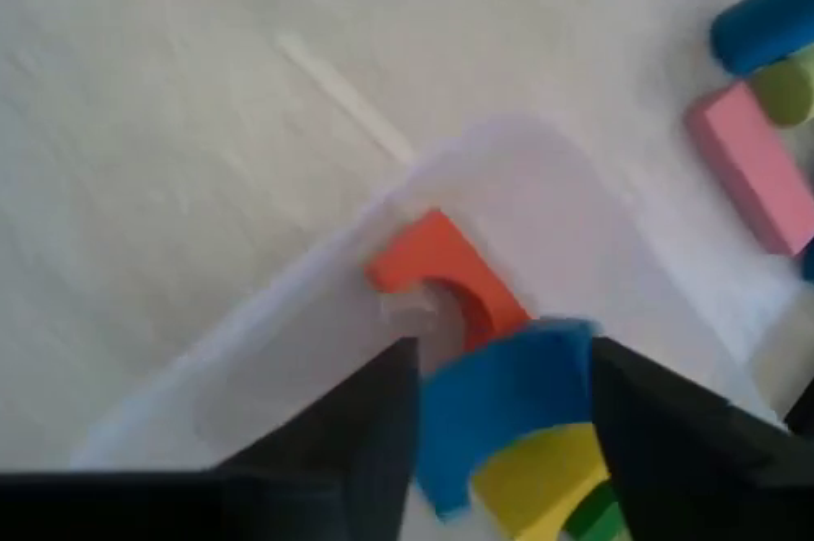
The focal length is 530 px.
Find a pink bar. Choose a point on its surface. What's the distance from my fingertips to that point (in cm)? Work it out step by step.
Where the fingertips would meet: pixel (513, 365), depth ~ 10.9 cm
Pink bar: pixel (734, 137), depth ~ 22.0 cm
Ahead = object depth - fingertip depth = 22.0 - 10.9 = 11.1 cm
Right of the fingertips ~ 10.3 cm
Down from the fingertips ~ -7.6 cm
Total distance = sqrt(ahead**2 + right**2 + down**2) = sqrt(11.1**2 + 10.3**2 + (-7.6)**2) = 16.9 cm
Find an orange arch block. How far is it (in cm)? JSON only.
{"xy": [431, 255], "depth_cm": 17.3}
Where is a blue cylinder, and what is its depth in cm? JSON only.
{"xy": [796, 12], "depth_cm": 19.5}
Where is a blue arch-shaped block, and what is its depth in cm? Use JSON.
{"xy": [511, 393], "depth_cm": 13.2}
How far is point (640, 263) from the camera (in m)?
0.22
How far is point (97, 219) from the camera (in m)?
0.17
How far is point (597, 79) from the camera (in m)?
0.22
